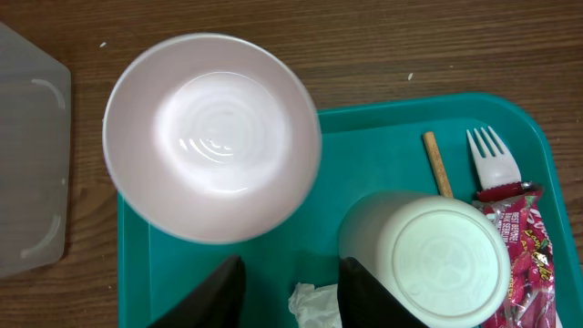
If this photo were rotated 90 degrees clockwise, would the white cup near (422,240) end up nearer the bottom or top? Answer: bottom
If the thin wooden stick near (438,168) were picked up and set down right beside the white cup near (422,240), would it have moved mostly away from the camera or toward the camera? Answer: toward the camera
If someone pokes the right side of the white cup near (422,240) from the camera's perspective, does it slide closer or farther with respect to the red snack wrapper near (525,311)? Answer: farther
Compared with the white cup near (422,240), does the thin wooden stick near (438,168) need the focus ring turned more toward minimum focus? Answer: no
